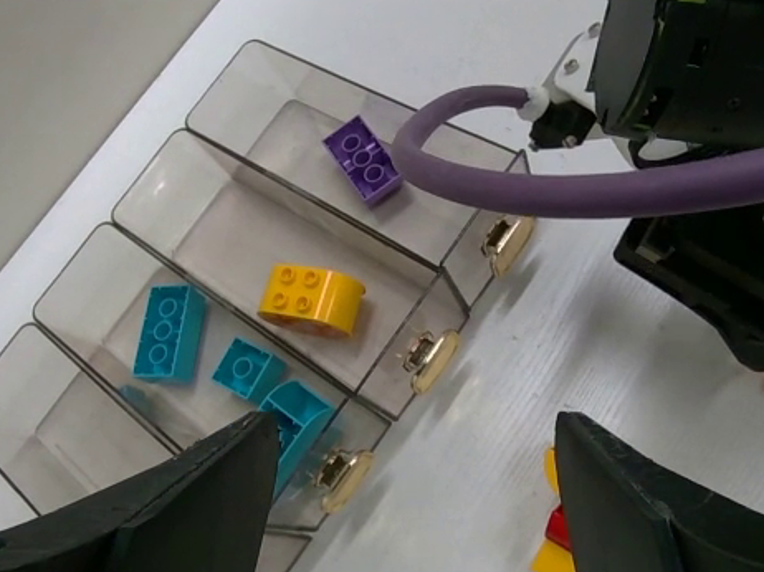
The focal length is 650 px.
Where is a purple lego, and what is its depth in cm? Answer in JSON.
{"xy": [364, 161], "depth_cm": 43.4}
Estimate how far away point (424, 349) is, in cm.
35.1
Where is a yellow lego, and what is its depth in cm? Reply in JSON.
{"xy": [311, 296], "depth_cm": 37.8}
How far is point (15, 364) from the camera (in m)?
0.414
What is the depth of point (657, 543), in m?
0.079
